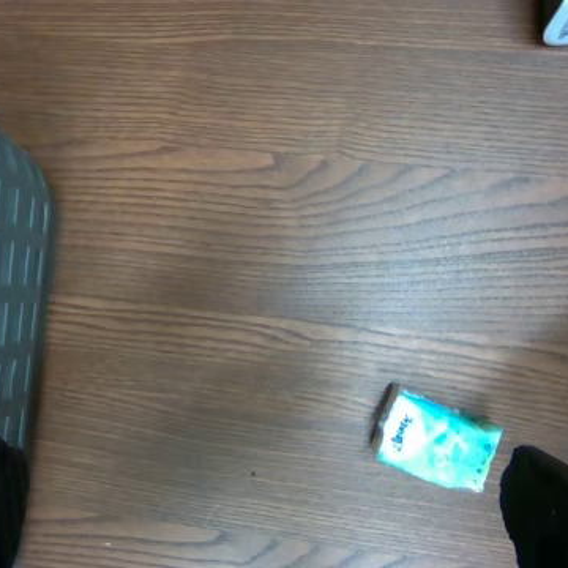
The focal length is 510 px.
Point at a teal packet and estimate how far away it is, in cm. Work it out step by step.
Pixel: (437, 442)
Endpoints: (381, 420), (490, 465)
Apparent size = √((490 − 381)² + (465 − 420)²) = 118 px
Actual size ≈ 7.7 cm
Depth = focal length × actual size ÷ apparent size = 510 × 7.7 ÷ 118 = 33.3 cm
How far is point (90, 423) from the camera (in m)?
0.391
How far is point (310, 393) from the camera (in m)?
0.378
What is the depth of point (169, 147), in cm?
39.3
